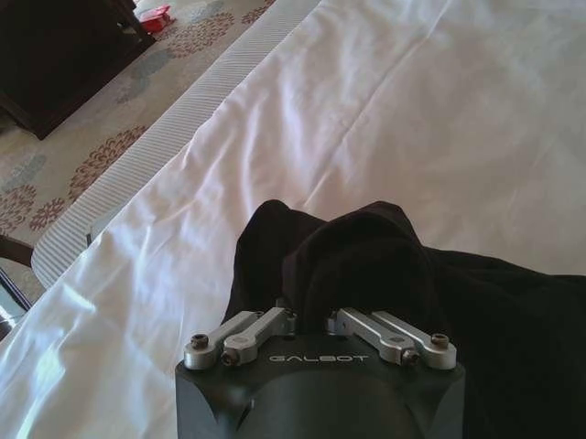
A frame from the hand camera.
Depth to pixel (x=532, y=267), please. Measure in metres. roughly 0.269 m
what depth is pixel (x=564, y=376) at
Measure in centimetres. roughly 21.1 cm
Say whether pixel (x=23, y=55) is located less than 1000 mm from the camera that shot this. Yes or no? no
